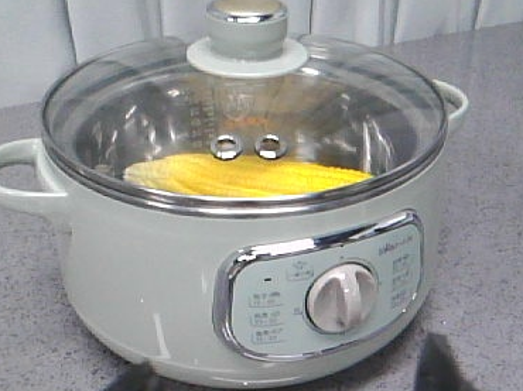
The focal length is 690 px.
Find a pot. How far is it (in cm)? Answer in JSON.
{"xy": [260, 277], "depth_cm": 33.3}
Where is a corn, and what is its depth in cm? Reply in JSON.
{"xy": [187, 174], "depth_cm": 44.6}
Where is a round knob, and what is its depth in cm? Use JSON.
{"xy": [341, 297], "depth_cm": 34.5}
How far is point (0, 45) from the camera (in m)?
0.693
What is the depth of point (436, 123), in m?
0.403
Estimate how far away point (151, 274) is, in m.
0.347
